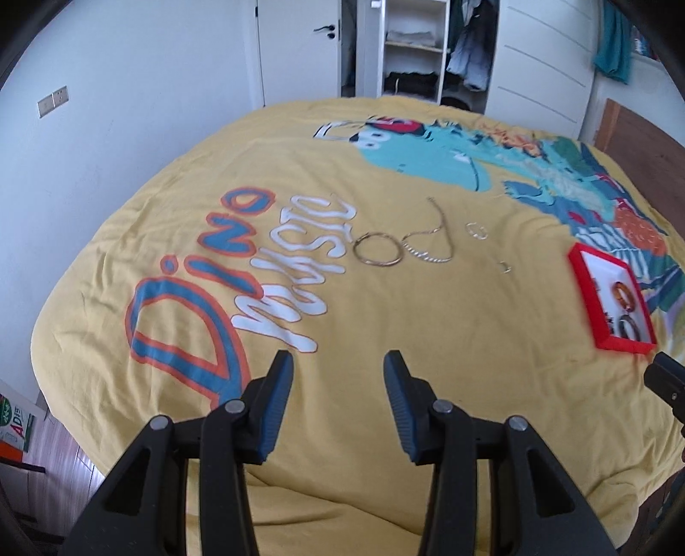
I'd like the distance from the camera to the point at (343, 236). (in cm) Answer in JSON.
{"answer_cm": 37.2}

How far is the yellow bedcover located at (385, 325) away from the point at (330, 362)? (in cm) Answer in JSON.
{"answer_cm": 7.3}

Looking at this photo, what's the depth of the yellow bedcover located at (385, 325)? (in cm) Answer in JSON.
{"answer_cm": 27.9}

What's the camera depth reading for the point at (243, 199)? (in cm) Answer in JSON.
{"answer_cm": 43.5}

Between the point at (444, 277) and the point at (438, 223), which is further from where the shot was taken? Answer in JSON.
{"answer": "point at (438, 223)"}

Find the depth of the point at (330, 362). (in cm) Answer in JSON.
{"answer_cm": 25.0}

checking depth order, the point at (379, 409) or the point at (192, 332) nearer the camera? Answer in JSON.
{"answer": "point at (379, 409)"}

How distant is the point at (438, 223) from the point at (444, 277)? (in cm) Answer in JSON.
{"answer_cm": 11.5}

